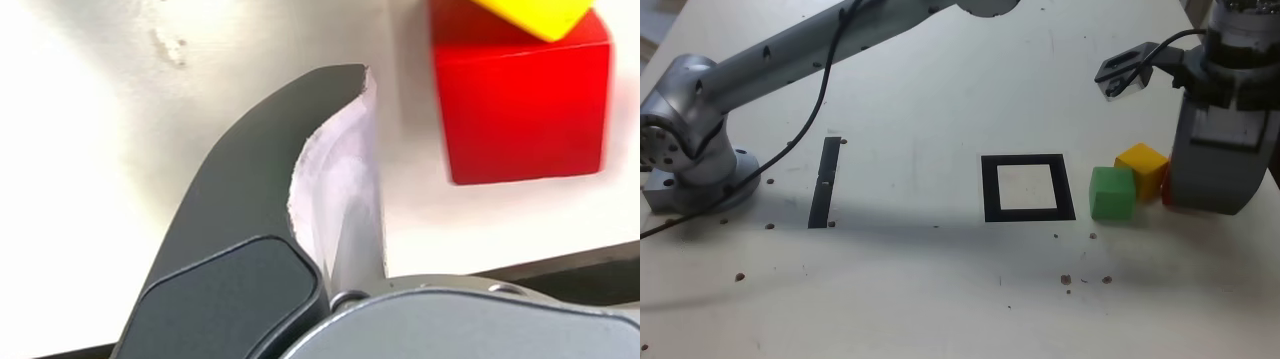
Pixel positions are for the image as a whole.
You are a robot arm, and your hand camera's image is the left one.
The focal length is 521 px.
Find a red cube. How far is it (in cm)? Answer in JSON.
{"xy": [522, 99], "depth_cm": 12.5}
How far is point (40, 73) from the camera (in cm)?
17.7
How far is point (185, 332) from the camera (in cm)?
6.4
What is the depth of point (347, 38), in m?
0.16
